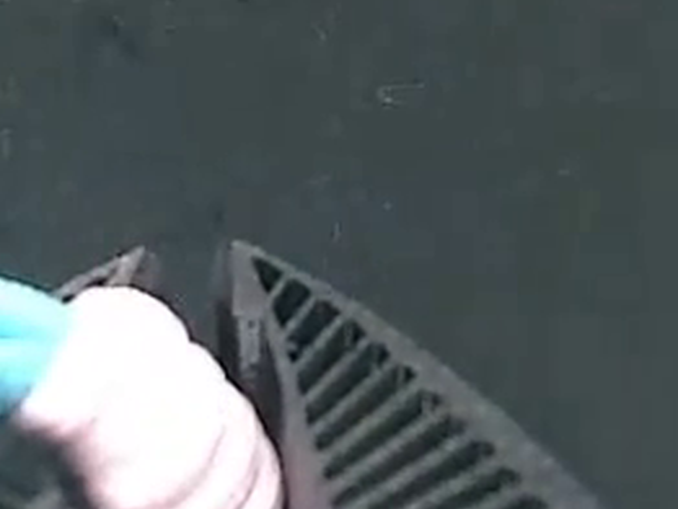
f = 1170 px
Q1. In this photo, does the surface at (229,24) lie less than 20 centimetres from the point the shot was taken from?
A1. no

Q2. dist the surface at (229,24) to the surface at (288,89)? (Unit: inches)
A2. 0.9 inches

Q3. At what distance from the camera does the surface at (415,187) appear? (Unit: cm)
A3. 30.0 centimetres

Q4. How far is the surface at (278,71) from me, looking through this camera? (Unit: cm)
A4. 29.6 centimetres

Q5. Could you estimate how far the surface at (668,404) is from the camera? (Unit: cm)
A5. 30.6 centimetres

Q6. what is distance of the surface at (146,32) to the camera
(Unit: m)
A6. 0.287 metres

